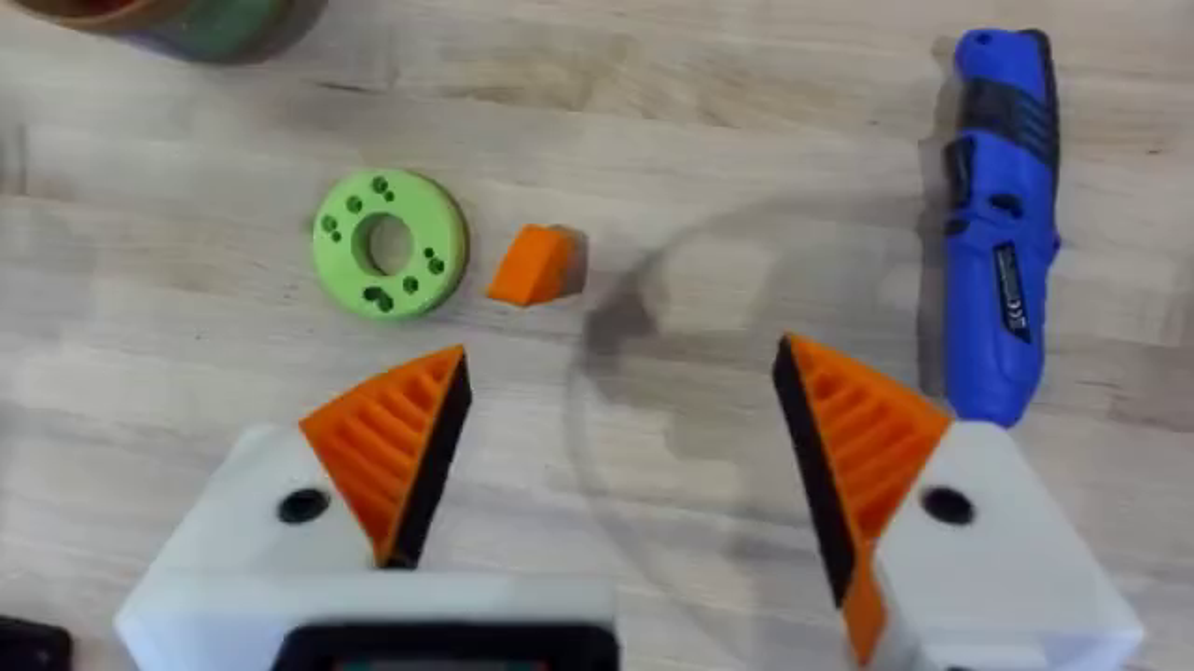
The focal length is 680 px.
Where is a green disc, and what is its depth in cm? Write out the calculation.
Pixel: (400, 194)
Edges: (314, 246), (467, 246)
Size in the image = 467 - 314 = 153 px
Physical size: about 9.1 cm
Distance = focal length * physical size / size in the image = 680 * 9.1 / 153 = 40.4 cm
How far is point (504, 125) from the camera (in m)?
0.407
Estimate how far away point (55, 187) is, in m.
0.442
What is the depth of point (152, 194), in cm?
43.5
